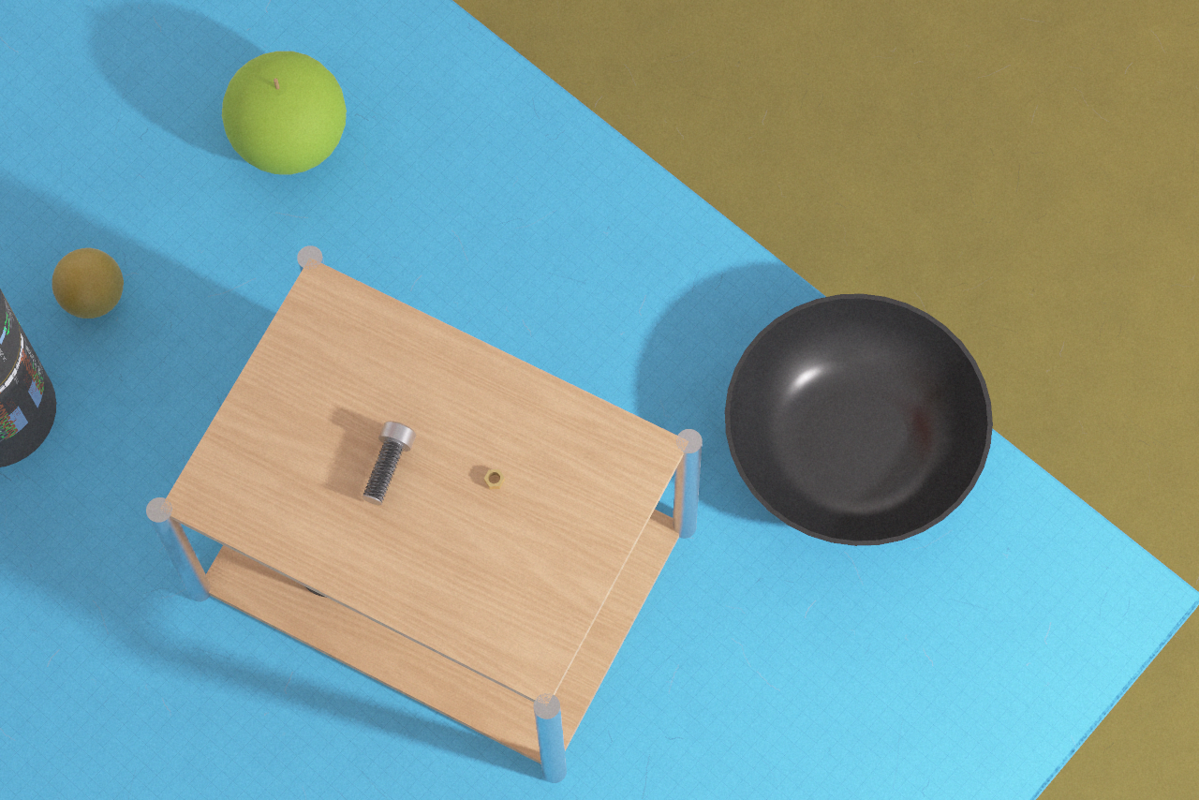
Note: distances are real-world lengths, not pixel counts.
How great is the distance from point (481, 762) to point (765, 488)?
230mm

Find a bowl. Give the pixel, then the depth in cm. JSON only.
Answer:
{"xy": [858, 420], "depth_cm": 173.5}

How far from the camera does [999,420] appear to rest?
2.453 metres

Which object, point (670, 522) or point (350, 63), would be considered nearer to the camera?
point (670, 522)

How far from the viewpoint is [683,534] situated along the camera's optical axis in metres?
1.707

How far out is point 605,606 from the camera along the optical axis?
169.5 centimetres

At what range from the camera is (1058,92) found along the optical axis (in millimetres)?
2556

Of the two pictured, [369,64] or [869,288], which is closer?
[369,64]

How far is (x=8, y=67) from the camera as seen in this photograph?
1.825m

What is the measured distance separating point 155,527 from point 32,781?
0.200 meters

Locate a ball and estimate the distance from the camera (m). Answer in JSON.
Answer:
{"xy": [87, 283], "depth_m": 1.731}

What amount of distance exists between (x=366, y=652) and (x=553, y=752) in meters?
0.152

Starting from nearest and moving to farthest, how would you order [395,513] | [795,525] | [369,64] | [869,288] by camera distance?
[395,513] → [795,525] → [369,64] → [869,288]

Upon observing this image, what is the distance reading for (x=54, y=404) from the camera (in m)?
1.743

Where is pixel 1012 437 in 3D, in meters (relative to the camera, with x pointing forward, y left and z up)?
(2.447, -0.349, -0.032)

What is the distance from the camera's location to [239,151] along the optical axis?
69.39 inches

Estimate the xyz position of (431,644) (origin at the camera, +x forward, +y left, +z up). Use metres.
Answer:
(1.534, 0.089, -0.129)

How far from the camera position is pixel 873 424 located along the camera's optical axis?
173.4 cm

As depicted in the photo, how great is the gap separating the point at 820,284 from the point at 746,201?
10.0cm
